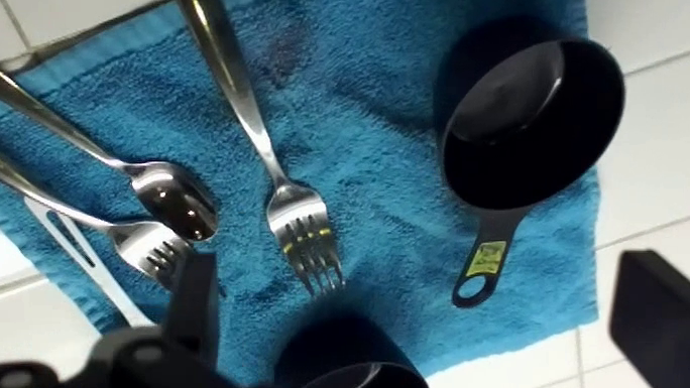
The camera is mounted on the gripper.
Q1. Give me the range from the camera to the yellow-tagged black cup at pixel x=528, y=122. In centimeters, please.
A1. Maybe 37.6 centimeters.

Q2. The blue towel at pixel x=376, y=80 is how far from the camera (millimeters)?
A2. Somewhere near 346 millimeters.

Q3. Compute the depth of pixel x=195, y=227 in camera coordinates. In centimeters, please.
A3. 35.3 centimeters from the camera.

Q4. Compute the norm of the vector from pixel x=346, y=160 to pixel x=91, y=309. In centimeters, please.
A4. I get 15.5 centimeters.

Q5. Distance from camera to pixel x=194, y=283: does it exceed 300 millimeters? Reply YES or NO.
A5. NO.

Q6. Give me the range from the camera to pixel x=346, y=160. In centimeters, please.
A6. About 35.9 centimeters from the camera.

